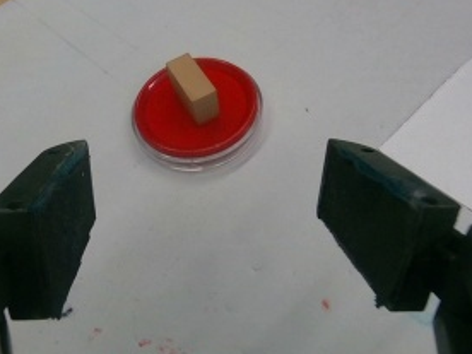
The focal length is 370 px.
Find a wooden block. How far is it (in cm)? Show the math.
Pixel: (194, 88)
Edge pixels: (176, 59), (212, 117)
Size in the image = √((212 − 176)² + (117 − 59)²) = 68 px
Actual size ≈ 3.9 cm
Distance from the camera = focal length × actual size ÷ size in the image = 370 × 3.9 ÷ 68 = 21.2 cm
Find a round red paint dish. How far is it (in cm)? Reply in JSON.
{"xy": [192, 146], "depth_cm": 21.2}
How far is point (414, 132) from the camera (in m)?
0.208
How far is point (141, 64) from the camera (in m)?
0.272
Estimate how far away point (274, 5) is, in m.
0.277
